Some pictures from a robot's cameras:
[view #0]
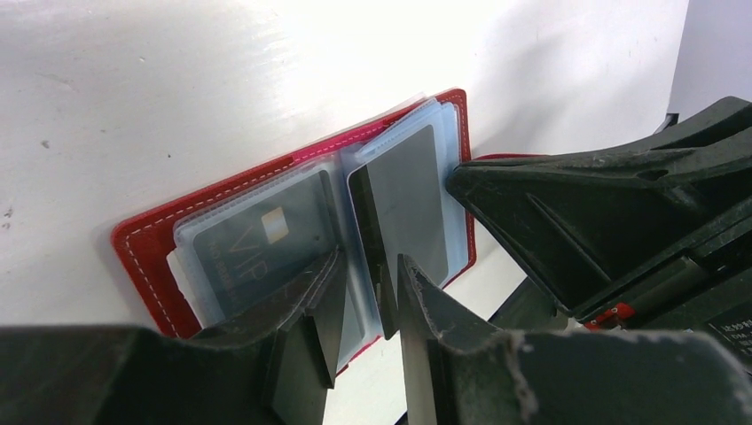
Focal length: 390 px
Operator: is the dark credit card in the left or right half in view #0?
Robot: Left
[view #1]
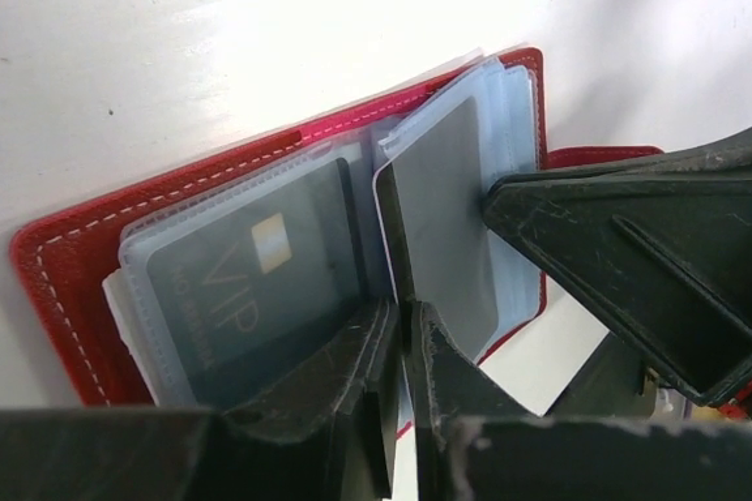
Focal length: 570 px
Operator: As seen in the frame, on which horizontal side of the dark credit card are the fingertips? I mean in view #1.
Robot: Right
